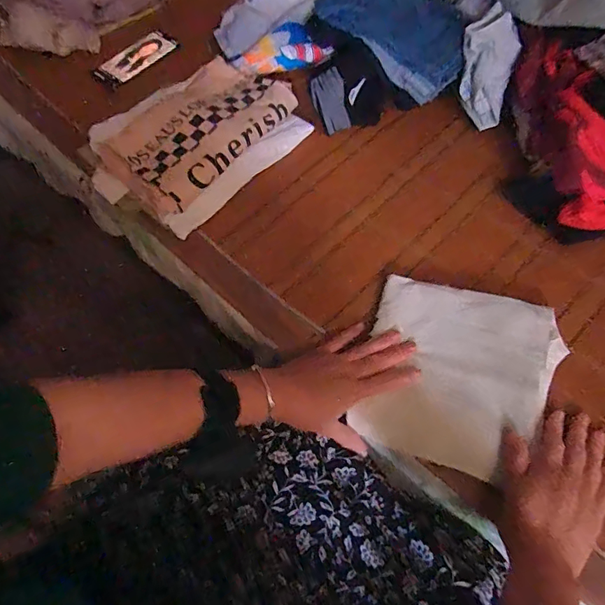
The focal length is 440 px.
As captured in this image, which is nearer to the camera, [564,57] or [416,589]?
[416,589]

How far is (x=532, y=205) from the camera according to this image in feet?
2.007

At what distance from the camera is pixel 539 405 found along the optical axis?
473 mm

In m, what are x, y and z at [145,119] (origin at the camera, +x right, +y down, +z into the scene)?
(-0.231, -0.268, 0.666)

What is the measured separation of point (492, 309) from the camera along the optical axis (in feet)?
1.717

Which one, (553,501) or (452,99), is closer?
(553,501)

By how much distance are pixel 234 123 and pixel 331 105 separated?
15.9 centimetres

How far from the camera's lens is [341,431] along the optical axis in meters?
0.491

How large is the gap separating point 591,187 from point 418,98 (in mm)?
289

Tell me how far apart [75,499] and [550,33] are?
2.656 feet

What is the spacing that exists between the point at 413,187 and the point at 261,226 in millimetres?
235

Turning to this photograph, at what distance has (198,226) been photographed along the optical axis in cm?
63.4

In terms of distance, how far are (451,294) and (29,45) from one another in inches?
35.67

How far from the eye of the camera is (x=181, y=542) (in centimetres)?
43.0

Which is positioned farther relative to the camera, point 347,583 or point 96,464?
point 347,583

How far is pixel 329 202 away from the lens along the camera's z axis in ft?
2.166

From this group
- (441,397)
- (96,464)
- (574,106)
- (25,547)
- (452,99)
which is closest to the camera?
(96,464)

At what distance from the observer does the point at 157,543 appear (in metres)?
0.424

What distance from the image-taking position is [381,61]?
69.2 centimetres

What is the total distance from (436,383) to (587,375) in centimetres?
18.2

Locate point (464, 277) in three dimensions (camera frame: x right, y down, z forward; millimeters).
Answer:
(216, -33, 590)

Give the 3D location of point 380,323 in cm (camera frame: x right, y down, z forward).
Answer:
(9.5, 2.6, 53.2)

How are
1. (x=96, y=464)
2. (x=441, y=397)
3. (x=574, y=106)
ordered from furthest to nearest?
1. (x=574, y=106)
2. (x=441, y=397)
3. (x=96, y=464)
